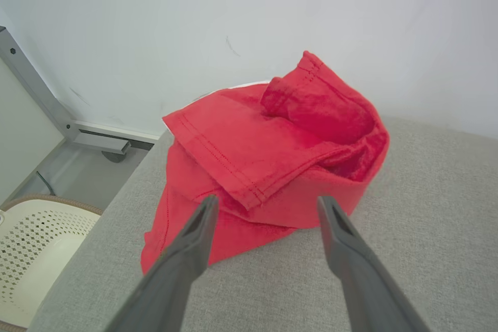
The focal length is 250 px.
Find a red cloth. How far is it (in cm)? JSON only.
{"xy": [282, 141], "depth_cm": 17.1}
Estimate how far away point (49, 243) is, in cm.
58.9
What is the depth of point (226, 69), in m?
0.493
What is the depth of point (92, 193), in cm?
68.6
